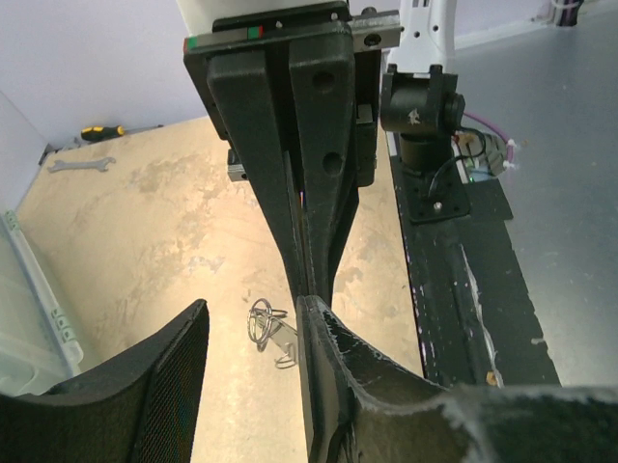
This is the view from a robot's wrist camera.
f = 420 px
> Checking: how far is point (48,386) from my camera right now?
about 35.0 centimeters
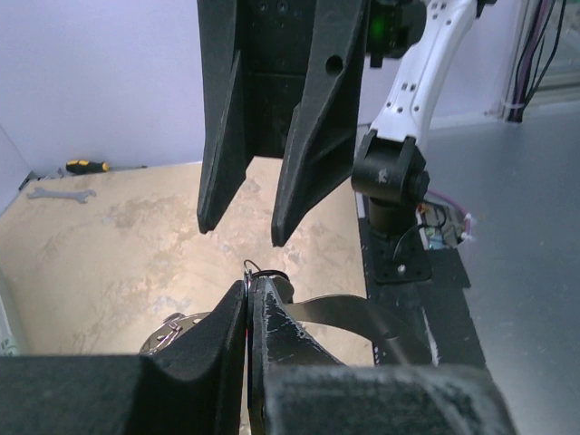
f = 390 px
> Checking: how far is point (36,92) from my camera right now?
about 76.4 centimeters
